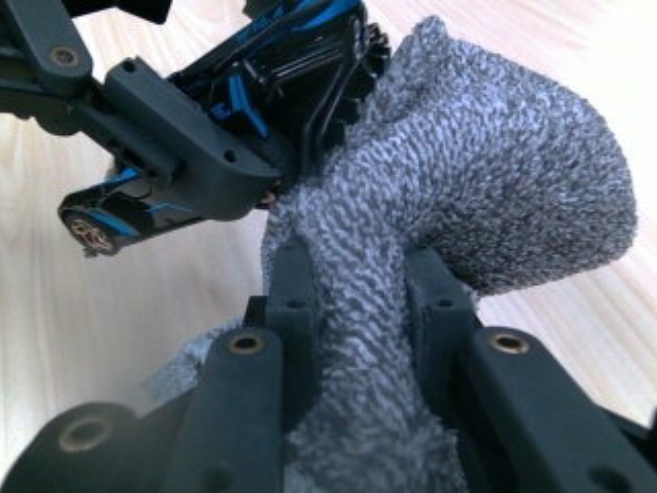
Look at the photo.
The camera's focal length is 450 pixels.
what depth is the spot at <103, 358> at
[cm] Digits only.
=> 21.9
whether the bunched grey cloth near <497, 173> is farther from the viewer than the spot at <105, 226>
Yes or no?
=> No
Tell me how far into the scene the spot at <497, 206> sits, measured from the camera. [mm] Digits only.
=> 100
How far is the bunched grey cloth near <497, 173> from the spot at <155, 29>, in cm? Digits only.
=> 37.6
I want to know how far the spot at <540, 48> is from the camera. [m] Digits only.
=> 0.343
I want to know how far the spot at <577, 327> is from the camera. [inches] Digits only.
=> 8.8
